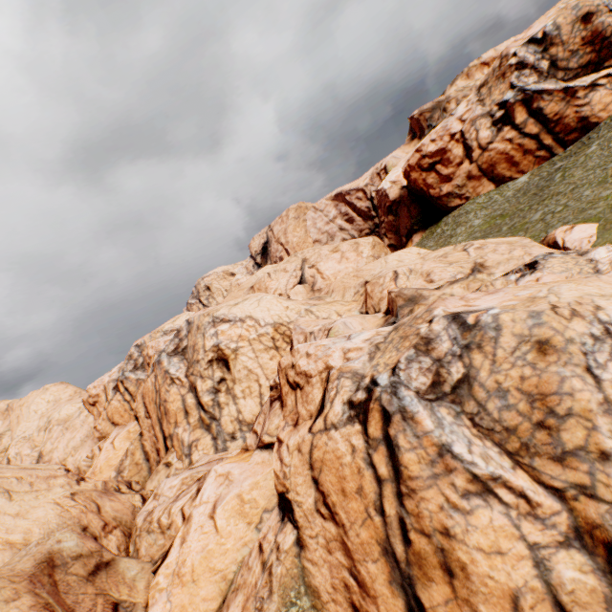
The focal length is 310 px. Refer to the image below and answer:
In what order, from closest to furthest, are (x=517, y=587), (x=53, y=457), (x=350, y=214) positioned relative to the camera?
(x=517, y=587)
(x=53, y=457)
(x=350, y=214)

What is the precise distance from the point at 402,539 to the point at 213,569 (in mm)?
9352

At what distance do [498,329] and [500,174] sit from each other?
40.4 meters

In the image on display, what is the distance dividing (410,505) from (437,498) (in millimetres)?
845

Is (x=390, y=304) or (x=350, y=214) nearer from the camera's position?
(x=390, y=304)

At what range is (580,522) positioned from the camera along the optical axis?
19.0 feet

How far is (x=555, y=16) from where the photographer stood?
34.7m

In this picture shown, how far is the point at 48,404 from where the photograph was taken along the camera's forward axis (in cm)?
5081

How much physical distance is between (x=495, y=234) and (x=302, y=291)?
24343 mm

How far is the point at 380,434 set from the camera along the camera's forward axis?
866 cm

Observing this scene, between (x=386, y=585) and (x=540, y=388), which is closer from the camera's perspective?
(x=540, y=388)

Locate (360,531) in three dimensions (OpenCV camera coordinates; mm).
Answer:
(1582, 6480, 8805)

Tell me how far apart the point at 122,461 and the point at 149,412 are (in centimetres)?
599

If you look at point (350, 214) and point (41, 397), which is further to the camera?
point (350, 214)

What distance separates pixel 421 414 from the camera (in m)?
8.01

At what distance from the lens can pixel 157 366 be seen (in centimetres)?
3030

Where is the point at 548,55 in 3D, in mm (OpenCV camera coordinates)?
(27652, -28525, 34906)

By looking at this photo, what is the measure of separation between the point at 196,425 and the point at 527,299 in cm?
2589

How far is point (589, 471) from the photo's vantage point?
589 cm

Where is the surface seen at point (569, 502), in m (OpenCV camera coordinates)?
(5.08, 3.79, 5.90)

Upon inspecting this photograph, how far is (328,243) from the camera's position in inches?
3108

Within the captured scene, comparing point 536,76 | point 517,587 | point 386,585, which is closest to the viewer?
point 517,587

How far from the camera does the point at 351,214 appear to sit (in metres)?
73.2
